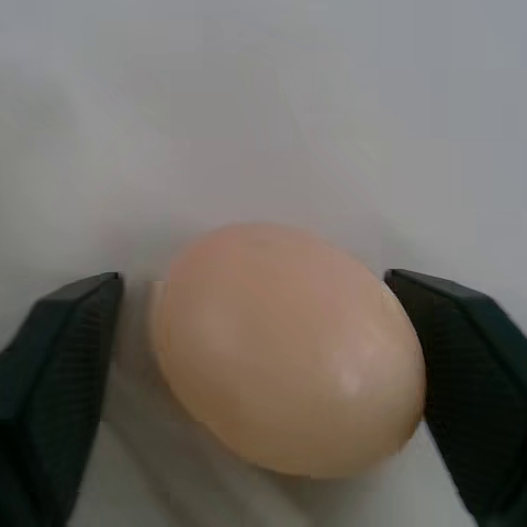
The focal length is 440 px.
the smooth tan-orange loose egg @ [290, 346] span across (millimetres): 50
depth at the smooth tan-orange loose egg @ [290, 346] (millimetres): 66
